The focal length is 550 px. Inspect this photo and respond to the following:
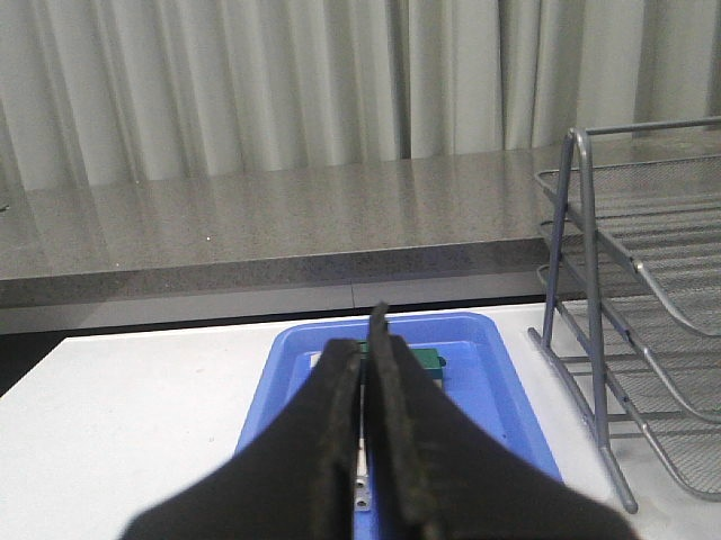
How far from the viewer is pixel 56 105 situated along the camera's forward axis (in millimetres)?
1282

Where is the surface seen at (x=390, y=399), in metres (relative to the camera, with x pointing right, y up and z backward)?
(0.005, -0.024, -0.087)

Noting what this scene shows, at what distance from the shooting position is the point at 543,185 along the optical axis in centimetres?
60.4

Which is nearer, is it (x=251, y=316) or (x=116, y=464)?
(x=116, y=464)

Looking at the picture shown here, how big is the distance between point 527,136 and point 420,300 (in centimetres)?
63.5

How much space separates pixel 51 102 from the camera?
1.28 m

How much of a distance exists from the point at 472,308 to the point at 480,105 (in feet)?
1.98

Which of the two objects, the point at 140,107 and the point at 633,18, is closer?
the point at 633,18

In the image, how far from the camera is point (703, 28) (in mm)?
1140

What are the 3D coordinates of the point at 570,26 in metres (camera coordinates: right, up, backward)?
(0.441, 0.462, -1.174)

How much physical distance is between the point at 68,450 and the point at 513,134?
40.41 inches

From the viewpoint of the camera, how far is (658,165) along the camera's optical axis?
2.116ft

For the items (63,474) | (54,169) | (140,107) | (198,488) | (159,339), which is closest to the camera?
(198,488)

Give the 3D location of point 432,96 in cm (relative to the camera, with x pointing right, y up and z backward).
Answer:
(15.5, 32.8, -121.8)

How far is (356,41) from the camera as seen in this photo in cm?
117.8

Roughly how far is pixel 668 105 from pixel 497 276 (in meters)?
0.78

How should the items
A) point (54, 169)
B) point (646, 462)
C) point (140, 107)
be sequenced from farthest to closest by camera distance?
point (54, 169)
point (140, 107)
point (646, 462)

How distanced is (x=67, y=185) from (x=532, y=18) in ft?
3.70

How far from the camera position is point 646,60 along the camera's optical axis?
1179 mm

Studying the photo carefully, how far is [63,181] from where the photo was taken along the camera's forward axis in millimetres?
1345

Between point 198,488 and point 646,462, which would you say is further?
point 646,462

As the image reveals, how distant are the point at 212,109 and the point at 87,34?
31.8cm

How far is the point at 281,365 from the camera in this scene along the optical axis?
0.62m
